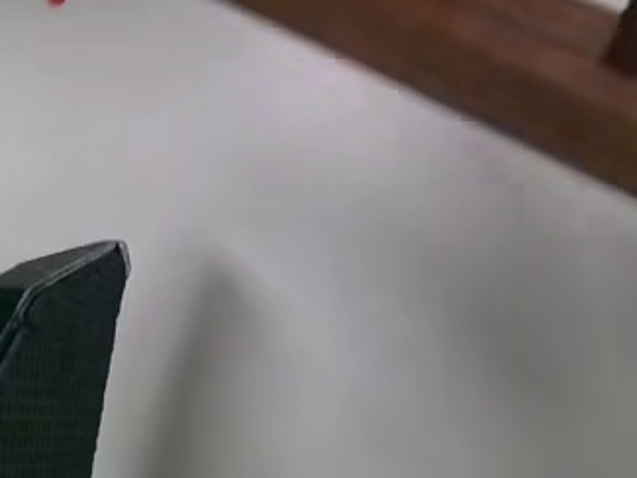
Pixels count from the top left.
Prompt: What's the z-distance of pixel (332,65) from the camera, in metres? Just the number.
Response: 0.166

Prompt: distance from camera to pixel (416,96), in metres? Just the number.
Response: 0.161

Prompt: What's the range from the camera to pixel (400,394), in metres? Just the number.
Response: 0.126

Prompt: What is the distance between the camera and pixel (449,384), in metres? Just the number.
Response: 0.127

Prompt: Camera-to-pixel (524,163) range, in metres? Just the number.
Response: 0.151

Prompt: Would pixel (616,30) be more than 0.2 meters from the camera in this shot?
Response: no

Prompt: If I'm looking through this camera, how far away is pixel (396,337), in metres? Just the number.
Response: 0.131

